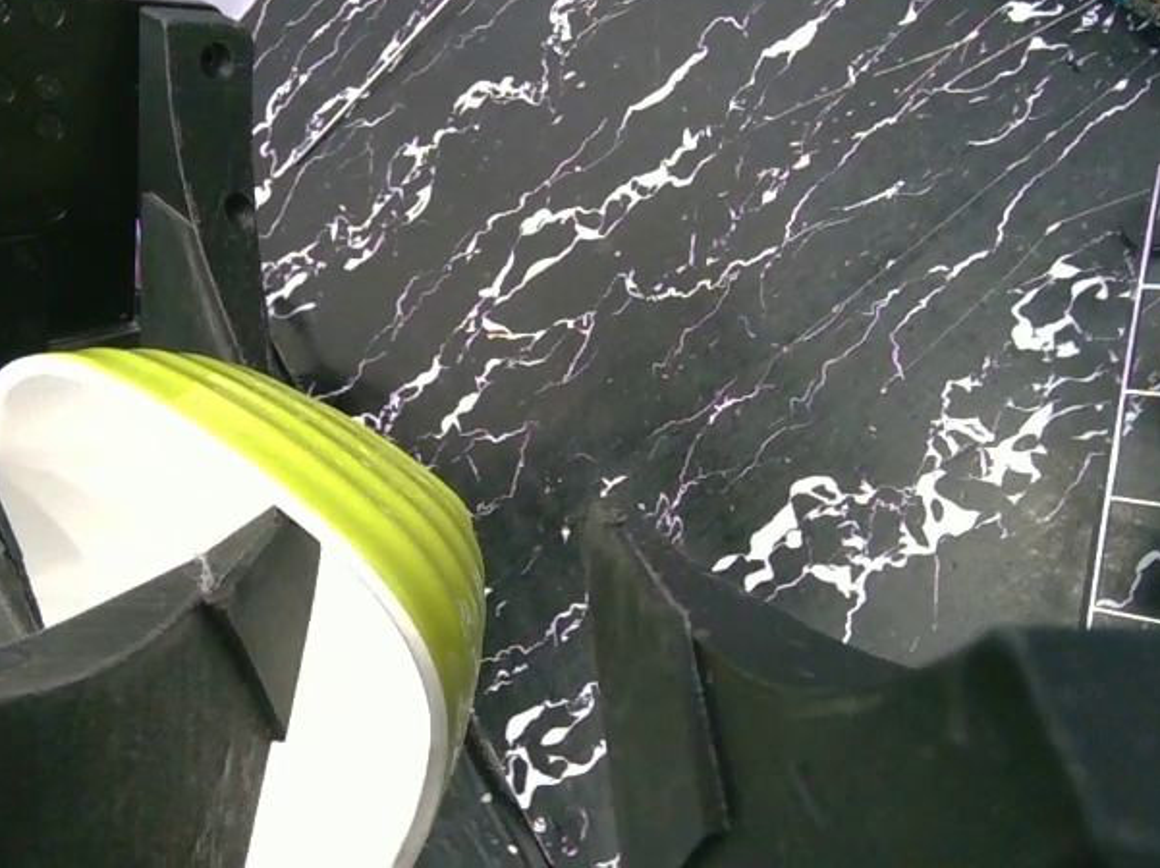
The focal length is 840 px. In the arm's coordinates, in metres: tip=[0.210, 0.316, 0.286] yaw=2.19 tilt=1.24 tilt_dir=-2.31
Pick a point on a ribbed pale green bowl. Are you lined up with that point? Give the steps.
Ribbed pale green bowl: at (329, 458)
Spot straight below the gripper: (447, 512)
Error right in the picture ≈ 0.000 m
Error up in the picture ≈ 0.004 m
Picture right, in the arm's axes = (cos(yaw), sin(yaw)) = (cos(2.19), sin(2.19)) = (-0.580, 0.814)
Picture up, in the arm's axes = (-sin(yaw), cos(yaw)) = (-0.814, -0.580)
Move = error right · picture right + error up · picture up = 0.000 · (-0.580, 0.814) + 0.004 · (-0.814, -0.580) = (-0.003, -0.002) m
Target = tip + move = (0.210, 0.316) + (-0.003, -0.002) = (0.207, 0.314) m
Distance to move = √((-0.003)² + (-0.002)²) = 0.004 m
Lined up (within 0.02 m)? 0.004 < 0.02, so yes
